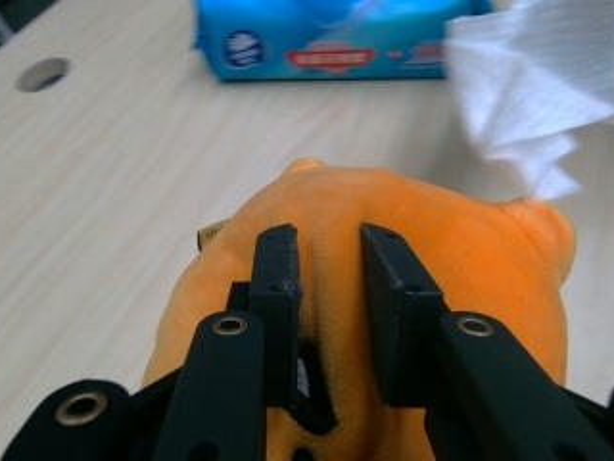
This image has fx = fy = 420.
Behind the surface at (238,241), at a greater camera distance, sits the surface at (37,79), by twenty-five centimetres.
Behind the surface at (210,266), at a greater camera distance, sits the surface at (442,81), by eighteen centimetres.
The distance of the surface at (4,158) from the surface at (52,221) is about nine centimetres.
